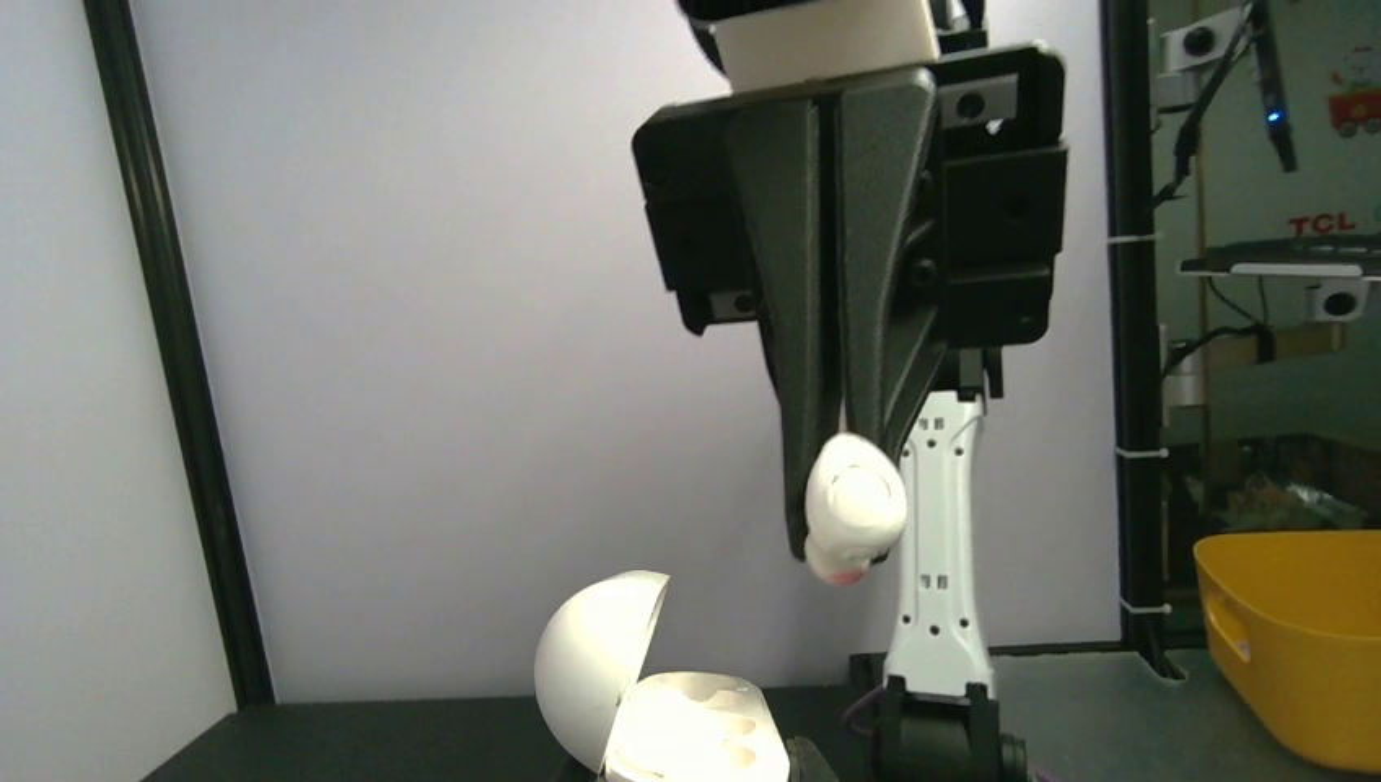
What's the physical length of the white earbud in cm?
=> 2.4
Set the gripper width for the white earbud: how wide is it in cm?
=> 1.5
